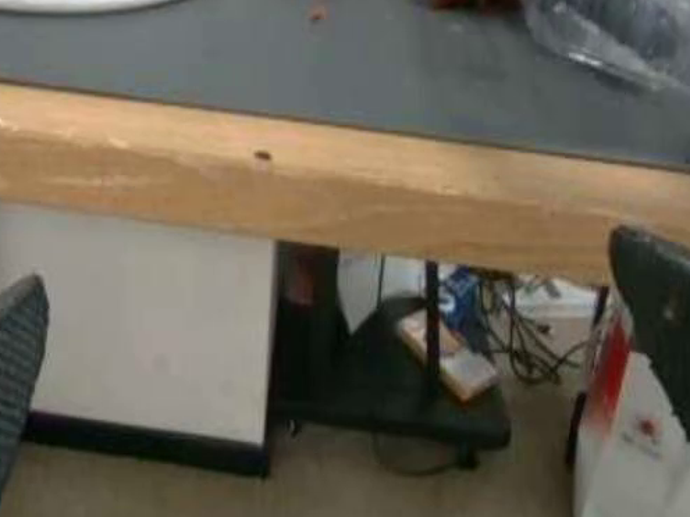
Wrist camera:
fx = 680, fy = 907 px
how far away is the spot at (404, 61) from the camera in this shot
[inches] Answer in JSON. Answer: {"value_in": 12.6}
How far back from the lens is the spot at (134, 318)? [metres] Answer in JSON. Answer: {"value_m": 1.082}
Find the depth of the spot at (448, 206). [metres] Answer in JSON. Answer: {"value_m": 0.233}
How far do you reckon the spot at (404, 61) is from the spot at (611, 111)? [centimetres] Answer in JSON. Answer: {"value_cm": 9.1}
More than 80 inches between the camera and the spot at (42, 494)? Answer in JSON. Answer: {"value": false}
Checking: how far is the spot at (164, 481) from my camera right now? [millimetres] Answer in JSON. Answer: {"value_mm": 1154}
